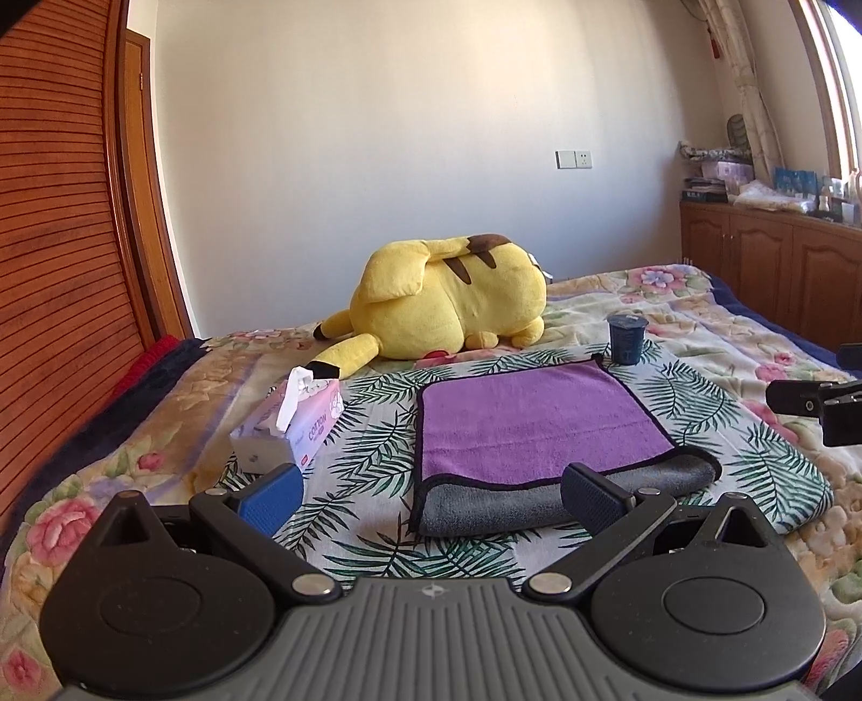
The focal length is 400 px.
If a slot were cut just big enough for the dark blue cup to pass through lying flat, could the yellow plush toy also pass through it?
Answer:
no
If the robot shifts sideways to the camera's left, does it go away from or toward the dark blue cup?
Answer:
away from
Which would you need a bigger bag to carry, the yellow plush toy or the dark blue cup?
Answer:
the yellow plush toy
Horizontally in the camera view, the space between the dark blue cup and the yellow plush toy lies on which side of the yellow plush toy, left or right?
Answer:
right
